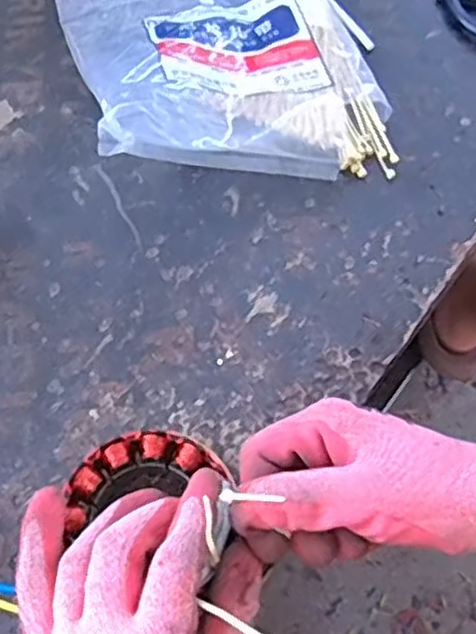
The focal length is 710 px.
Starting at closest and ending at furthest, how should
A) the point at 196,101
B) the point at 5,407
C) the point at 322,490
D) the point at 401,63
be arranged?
the point at 322,490
the point at 5,407
the point at 196,101
the point at 401,63

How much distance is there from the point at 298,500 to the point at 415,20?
1.321 ft

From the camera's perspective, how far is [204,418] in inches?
15.34

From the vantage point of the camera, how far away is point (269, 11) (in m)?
0.520

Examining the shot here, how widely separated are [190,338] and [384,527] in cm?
16.2

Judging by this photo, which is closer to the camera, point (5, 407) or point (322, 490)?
point (322, 490)

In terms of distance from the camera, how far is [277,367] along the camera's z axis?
40.3 centimetres

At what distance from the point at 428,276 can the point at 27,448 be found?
25.0cm

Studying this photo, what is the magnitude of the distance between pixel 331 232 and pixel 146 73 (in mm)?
153

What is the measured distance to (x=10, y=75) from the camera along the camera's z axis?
1.698 ft

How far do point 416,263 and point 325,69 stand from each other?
155 mm

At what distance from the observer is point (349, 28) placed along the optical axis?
52.6cm

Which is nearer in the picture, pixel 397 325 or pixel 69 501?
pixel 69 501

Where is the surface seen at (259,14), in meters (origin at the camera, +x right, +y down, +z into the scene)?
(0.016, -0.228, 0.521)

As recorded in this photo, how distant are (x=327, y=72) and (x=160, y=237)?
167mm

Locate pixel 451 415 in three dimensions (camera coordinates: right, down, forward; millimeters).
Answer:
(283, 129, 979)

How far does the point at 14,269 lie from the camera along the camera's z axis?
43.4 centimetres

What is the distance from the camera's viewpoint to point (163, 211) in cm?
45.6

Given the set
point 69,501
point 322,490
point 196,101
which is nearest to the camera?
point 322,490

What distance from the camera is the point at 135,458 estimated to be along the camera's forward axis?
0.354 meters

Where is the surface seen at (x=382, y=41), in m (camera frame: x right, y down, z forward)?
(0.108, -0.208, 0.528)

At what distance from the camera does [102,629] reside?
273 millimetres
